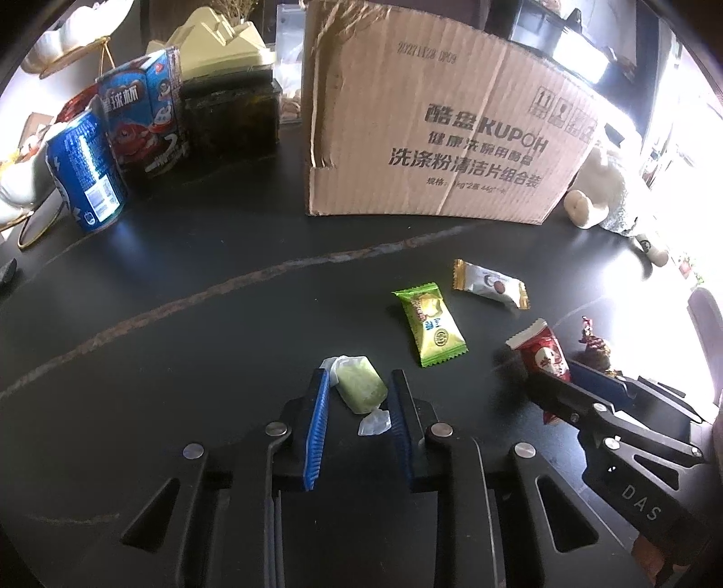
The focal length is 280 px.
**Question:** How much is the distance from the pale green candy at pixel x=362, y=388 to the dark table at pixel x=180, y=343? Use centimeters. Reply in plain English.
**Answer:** approx 10.2 cm

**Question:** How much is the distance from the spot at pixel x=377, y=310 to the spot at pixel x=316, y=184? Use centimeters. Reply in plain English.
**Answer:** approx 9.0 cm

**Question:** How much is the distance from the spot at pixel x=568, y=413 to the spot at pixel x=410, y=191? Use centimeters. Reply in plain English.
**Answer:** approx 16.9 cm

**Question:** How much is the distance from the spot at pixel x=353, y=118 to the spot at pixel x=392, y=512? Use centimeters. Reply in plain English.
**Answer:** approx 20.1 cm

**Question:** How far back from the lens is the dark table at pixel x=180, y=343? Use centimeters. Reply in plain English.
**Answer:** Looks like 13.2 cm.

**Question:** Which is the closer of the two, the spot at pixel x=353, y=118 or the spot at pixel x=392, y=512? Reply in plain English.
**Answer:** The closer one is the spot at pixel x=392, y=512.

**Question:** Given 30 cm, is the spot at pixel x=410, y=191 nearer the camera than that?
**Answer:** yes

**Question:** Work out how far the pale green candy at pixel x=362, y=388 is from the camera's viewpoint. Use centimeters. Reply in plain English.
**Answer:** Maybe 12.3 cm.

